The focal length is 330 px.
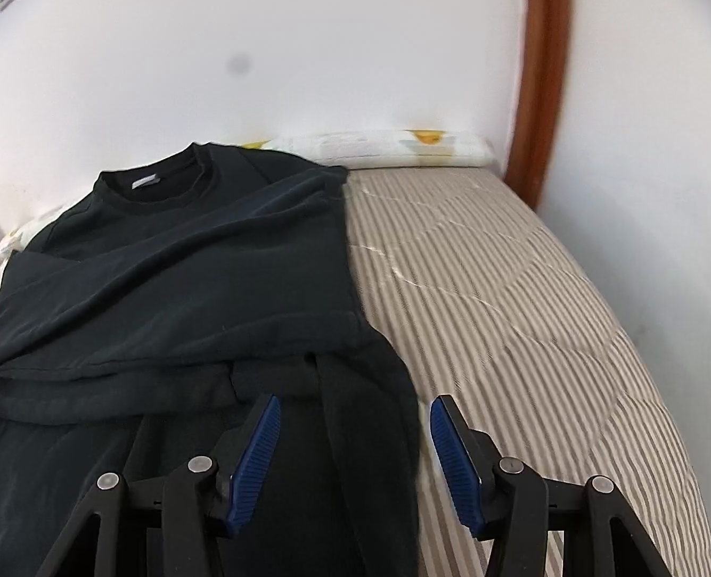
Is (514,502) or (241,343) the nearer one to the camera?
(514,502)

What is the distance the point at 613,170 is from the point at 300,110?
0.411 meters

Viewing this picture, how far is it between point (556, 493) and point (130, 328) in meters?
0.265

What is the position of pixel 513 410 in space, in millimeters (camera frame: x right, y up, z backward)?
(99, -74, -178)

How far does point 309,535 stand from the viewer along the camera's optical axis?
4.59 inches

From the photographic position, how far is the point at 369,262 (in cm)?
27.7

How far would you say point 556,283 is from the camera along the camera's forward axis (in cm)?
25.7

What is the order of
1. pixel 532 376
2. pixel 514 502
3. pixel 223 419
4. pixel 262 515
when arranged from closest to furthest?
pixel 514 502 < pixel 262 515 < pixel 223 419 < pixel 532 376

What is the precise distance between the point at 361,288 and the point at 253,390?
4.64 inches

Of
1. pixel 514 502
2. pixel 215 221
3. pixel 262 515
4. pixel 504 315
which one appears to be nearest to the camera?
pixel 514 502

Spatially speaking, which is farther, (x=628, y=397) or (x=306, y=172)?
(x=306, y=172)

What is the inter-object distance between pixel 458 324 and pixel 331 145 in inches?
11.04

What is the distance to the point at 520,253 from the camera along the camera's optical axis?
0.285 m

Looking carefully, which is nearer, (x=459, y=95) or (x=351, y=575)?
(x=351, y=575)

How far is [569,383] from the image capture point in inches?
7.37

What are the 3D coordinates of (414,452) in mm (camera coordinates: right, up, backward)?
(31, -87, -158)

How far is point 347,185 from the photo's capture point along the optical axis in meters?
0.372

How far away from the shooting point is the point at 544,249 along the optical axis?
29.0cm

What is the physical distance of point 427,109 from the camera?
40.9 centimetres

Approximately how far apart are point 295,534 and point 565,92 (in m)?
0.557

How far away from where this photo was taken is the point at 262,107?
0.374 m

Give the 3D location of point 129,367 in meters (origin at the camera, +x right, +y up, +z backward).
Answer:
(-0.142, -0.047, -0.168)

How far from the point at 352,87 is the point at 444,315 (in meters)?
0.325
